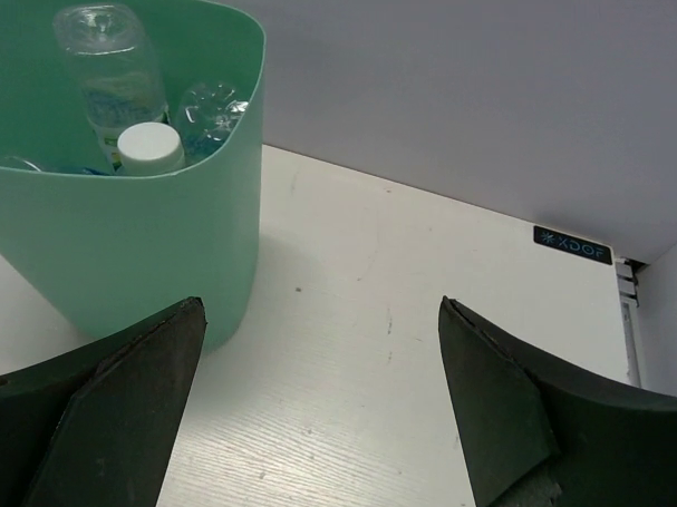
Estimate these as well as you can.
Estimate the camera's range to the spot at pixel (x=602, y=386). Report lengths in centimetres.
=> The distance from the camera to the spot at pixel (x=602, y=386) is 7.7 cm.
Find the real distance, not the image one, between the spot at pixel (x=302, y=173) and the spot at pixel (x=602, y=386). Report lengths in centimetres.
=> The direct distance between the spot at pixel (x=302, y=173) and the spot at pixel (x=602, y=386) works out to 56.6 cm.
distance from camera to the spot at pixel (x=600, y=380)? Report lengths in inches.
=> The spot at pixel (x=600, y=380) sits 3.2 in from the camera.
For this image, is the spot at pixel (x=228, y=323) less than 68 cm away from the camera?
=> yes
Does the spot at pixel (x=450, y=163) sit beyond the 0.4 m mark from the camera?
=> yes
